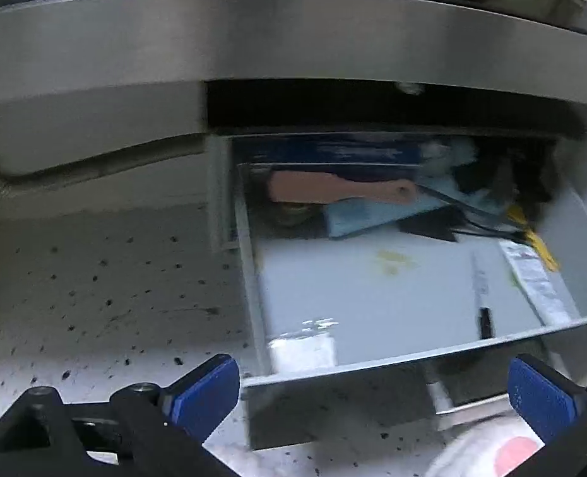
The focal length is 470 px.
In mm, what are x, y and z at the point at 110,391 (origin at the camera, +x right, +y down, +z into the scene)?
(-373, 295, 848)

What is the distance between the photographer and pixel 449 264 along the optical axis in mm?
540

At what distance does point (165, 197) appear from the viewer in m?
1.11

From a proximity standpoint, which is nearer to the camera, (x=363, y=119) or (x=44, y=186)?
(x=363, y=119)

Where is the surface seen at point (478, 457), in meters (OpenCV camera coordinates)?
(0.148, 0.183, 0.336)

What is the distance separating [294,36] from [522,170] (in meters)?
0.38

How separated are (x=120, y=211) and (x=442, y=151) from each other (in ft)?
2.73

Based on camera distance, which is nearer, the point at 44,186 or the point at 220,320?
the point at 44,186

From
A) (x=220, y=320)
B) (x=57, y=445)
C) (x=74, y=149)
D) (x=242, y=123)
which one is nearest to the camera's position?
(x=57, y=445)

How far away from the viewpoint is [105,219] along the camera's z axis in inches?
43.10

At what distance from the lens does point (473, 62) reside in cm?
32.1

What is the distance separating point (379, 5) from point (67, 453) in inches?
11.55

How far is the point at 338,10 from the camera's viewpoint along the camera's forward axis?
0.906ft

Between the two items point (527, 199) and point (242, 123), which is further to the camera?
point (527, 199)

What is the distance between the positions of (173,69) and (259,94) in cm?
18.1

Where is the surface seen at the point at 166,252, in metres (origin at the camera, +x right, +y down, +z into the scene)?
(-0.294, 0.031, 1.057)

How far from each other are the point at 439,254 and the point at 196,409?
0.48 m

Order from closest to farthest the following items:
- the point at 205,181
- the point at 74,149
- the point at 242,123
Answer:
the point at 242,123
the point at 74,149
the point at 205,181

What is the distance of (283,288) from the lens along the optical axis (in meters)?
0.50

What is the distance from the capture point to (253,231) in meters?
0.54

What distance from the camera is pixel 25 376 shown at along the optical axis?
83.9 cm

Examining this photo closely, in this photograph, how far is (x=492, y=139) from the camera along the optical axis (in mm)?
536

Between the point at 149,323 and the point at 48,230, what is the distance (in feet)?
1.25
